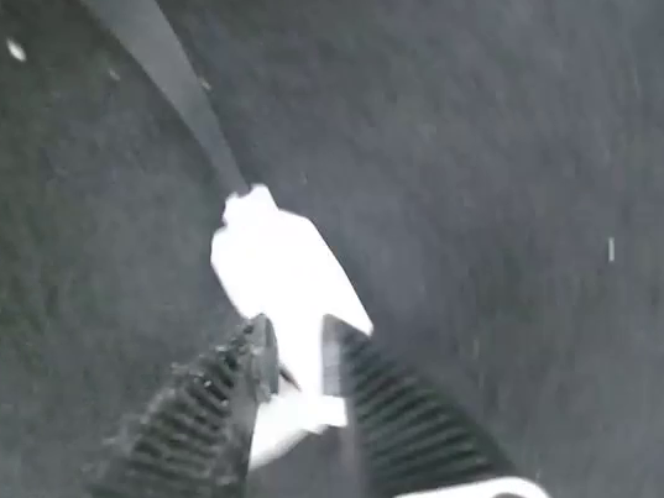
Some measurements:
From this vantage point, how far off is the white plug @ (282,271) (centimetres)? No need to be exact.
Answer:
Around 14 centimetres.
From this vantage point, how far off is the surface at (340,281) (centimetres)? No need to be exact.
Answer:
Around 15 centimetres.
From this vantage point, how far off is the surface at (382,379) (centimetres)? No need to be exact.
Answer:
Around 11 centimetres.
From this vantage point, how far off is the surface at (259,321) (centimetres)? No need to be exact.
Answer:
Around 13 centimetres.
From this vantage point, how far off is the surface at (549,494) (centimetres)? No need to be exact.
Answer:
Around 19 centimetres.
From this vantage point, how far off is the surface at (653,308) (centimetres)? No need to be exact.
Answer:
Around 16 centimetres.
